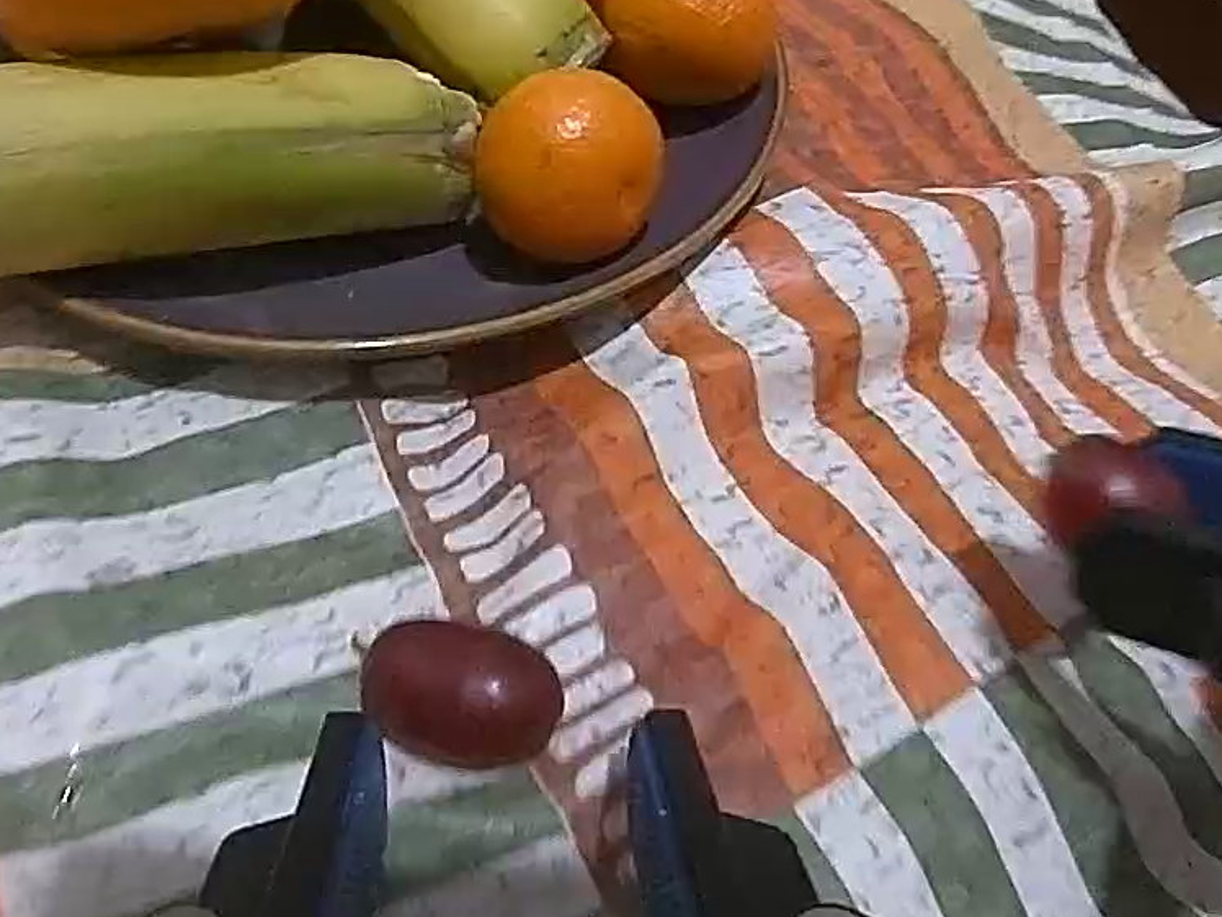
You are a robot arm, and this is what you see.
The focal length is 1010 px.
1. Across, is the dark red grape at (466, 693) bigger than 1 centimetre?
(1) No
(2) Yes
(2)
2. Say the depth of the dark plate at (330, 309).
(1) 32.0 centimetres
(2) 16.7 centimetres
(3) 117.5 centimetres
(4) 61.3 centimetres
(2)
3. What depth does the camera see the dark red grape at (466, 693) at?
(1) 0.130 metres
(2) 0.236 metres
(1)
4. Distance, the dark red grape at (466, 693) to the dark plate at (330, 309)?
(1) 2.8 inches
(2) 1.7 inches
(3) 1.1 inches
(1)
